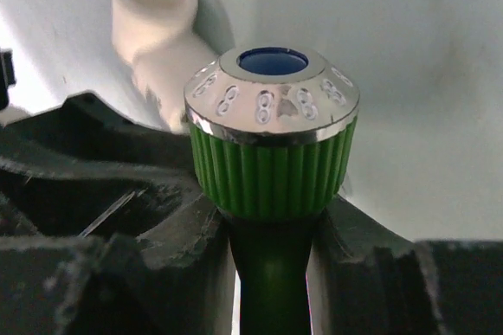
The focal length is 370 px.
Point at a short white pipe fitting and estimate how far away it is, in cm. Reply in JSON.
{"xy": [157, 45], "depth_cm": 15.4}
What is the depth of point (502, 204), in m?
0.116
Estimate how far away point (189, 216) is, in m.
0.094
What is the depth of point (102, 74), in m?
0.291
